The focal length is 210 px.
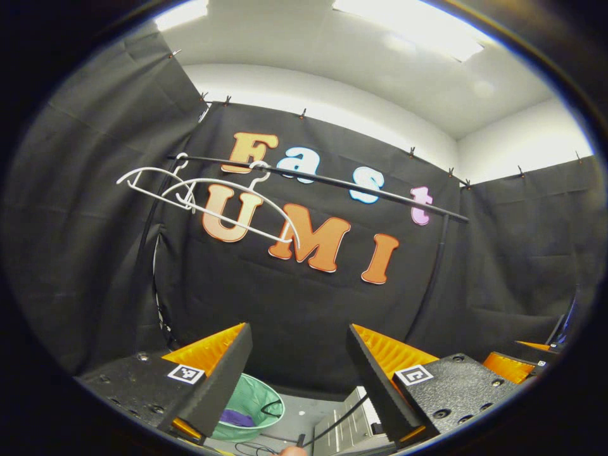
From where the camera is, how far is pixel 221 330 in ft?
2.97

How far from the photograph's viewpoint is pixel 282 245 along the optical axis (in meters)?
0.99

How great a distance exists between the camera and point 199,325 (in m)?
0.91

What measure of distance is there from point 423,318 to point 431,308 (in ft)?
0.23

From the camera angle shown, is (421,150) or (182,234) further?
(421,150)

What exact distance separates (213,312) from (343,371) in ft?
2.67

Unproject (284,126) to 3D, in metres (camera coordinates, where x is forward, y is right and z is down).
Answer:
(1.099, -0.118, -0.711)

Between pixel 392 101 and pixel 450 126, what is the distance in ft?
2.45

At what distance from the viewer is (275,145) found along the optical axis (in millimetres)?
1073

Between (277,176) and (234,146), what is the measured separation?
35.8 centimetres

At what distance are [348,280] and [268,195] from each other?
0.64m

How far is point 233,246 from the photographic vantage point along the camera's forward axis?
3.228 ft

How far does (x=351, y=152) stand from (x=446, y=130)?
1.68 m

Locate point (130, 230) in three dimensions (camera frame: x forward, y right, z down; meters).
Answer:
(0.748, -0.885, 0.012)

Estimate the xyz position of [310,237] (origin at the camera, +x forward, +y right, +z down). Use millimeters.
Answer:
(998, 33, 52)

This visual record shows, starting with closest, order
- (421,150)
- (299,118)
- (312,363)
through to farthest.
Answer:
1. (312,363)
2. (299,118)
3. (421,150)

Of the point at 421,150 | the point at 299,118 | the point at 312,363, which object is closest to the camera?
the point at 312,363

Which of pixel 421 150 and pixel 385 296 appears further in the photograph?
pixel 421 150

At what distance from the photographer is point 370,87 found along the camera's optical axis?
5.367 ft

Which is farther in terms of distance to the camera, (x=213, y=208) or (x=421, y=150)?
(x=421, y=150)

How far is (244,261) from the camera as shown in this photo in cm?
97.1

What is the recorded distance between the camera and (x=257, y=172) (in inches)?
41.57

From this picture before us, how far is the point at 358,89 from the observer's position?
1742 mm
